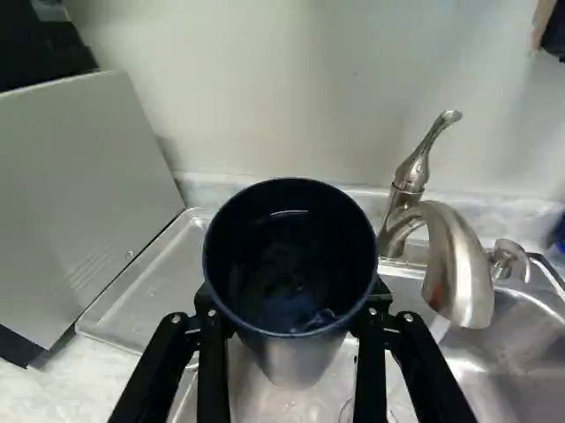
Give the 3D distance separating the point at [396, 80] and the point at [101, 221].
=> 52.7 centimetres
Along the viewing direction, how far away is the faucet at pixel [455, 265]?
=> 16.9 centimetres
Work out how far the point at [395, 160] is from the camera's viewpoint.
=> 41.8 centimetres
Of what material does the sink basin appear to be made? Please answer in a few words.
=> Shiny metal, likely stainless steel.
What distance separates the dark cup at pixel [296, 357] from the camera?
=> 10.5 centimetres
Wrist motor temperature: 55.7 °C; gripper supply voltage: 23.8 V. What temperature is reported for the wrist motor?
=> The reported wrist motor temperature is 55.7 °C.
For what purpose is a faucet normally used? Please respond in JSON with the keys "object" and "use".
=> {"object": "faucet", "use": "dispensing and controlling the flow of water"}
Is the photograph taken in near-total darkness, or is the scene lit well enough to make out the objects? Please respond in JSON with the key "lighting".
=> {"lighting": "lit well enough to make out the objects"}
